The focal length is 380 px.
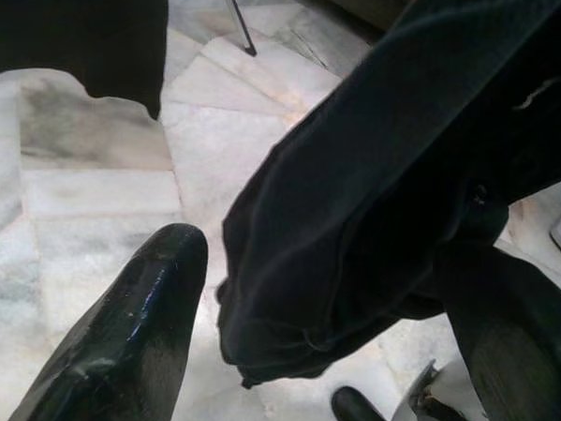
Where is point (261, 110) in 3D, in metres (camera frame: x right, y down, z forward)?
(-0.053, -0.280, 1.056)

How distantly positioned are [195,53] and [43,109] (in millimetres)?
440

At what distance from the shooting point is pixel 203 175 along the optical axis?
899 mm

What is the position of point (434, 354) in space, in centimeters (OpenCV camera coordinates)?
(32.8, 30.9, 80.2)

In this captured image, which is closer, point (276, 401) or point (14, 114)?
point (276, 401)

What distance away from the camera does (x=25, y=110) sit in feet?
2.88

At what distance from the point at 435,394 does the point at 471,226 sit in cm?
36.4

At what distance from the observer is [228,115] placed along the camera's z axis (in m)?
1.02

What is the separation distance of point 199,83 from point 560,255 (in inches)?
43.87

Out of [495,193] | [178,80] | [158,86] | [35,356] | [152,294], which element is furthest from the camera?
[178,80]

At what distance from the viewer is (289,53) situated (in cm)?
122.0

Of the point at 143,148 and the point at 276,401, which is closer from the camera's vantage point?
the point at 276,401

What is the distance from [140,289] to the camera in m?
0.07

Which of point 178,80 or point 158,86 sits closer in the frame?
point 158,86

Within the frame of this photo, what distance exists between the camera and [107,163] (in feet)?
2.80

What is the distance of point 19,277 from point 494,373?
0.80 m

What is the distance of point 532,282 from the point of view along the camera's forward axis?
0.239 ft

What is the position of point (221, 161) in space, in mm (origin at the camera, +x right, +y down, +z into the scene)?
(-146, -120, 932)

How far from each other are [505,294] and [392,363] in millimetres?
782

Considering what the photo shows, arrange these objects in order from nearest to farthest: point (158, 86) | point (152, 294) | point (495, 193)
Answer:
point (152, 294) → point (495, 193) → point (158, 86)

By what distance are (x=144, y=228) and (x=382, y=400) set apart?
587 millimetres

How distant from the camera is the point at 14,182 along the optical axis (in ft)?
2.56

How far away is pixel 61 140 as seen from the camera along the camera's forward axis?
85.8cm
